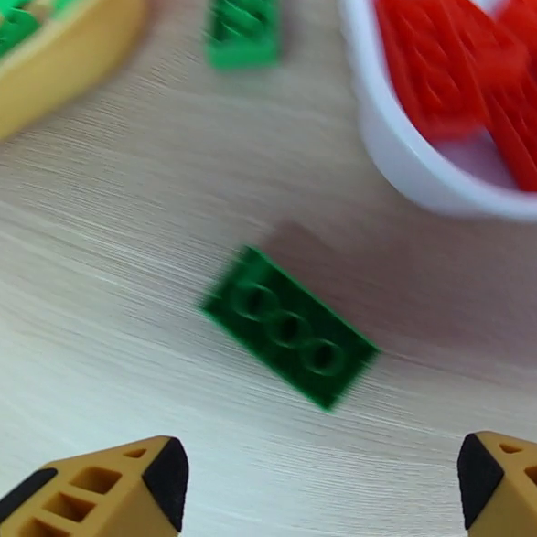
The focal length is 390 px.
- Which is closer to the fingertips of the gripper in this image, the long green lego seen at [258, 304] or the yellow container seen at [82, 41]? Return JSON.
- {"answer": "long green lego"}
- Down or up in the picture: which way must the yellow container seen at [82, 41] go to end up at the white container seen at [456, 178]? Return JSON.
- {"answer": "down"}
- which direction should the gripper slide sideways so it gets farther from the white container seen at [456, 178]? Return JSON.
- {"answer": "left"}
